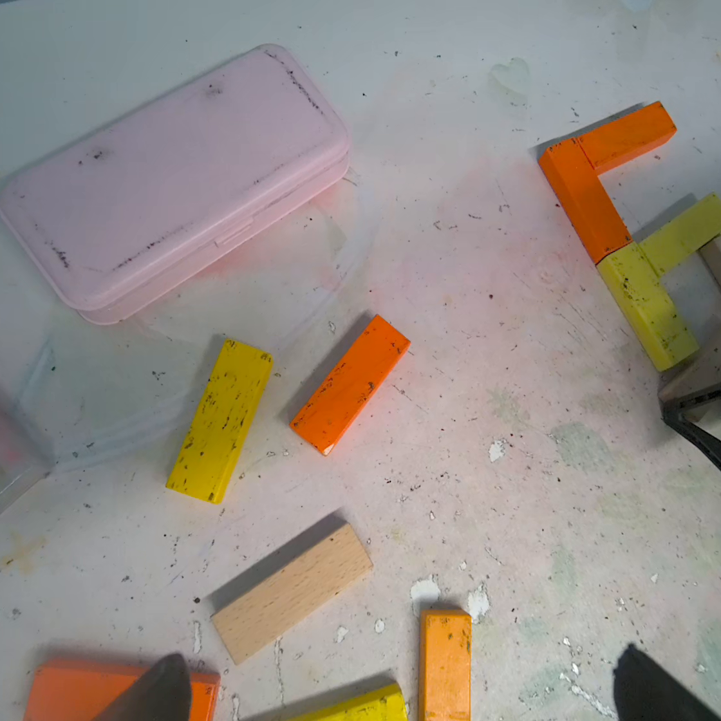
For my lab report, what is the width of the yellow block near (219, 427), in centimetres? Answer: 3.1 cm.
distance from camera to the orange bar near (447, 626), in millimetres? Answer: 255 mm.
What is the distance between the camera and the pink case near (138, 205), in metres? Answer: 0.251 m.
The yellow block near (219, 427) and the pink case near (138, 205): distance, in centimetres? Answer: 12.9 cm.
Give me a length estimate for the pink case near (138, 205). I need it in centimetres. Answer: 19.3 cm.
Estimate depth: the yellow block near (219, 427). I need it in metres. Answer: 0.253 m.
